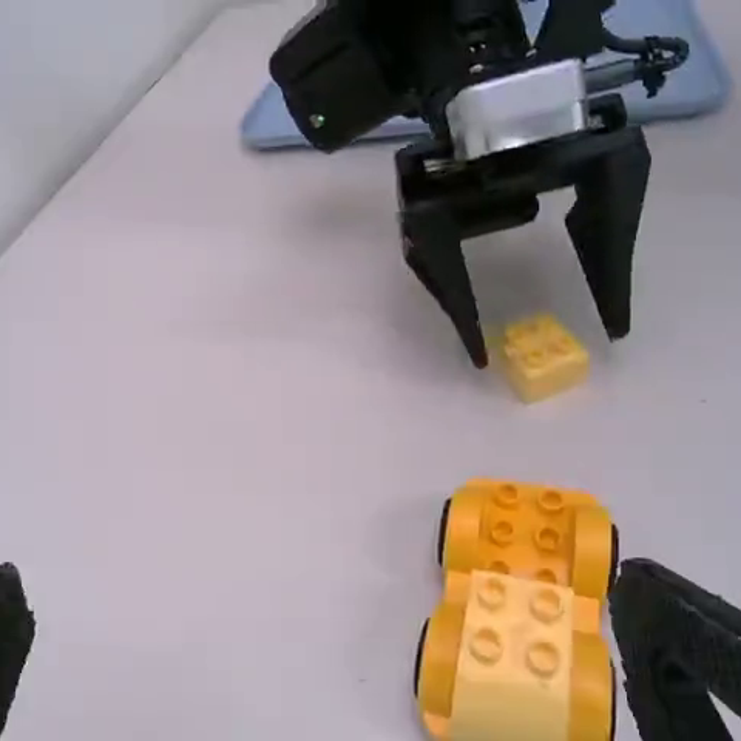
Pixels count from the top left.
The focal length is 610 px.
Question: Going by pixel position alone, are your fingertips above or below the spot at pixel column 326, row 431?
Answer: The fingertips appear below the spot at pixel column 326, row 431 in the picture.

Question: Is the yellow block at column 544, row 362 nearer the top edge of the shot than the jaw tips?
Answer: Yes.

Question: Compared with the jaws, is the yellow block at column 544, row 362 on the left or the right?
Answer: That's right.

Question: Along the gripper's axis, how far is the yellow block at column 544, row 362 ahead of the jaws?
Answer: I'd say 18.1 centimeters.

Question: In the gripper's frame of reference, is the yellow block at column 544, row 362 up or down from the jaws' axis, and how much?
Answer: It's 4.3 centimeters down in the gripper's frame.

